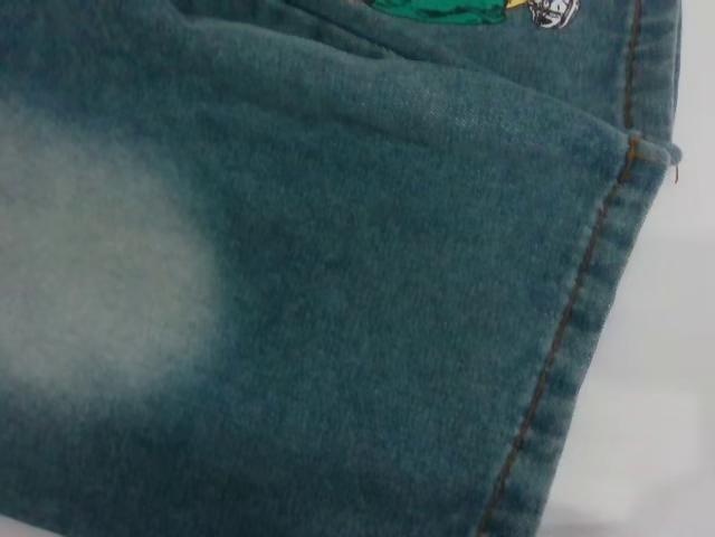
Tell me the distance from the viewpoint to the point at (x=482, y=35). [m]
0.259 meters.

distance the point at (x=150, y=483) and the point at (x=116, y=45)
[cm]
15.0 centimeters.

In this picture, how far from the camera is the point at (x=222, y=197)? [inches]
9.2 inches.

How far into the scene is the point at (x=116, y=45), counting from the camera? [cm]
24.1 centimeters.

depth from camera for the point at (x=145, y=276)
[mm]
229 millimeters.

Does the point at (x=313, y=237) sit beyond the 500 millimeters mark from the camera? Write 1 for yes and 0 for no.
0

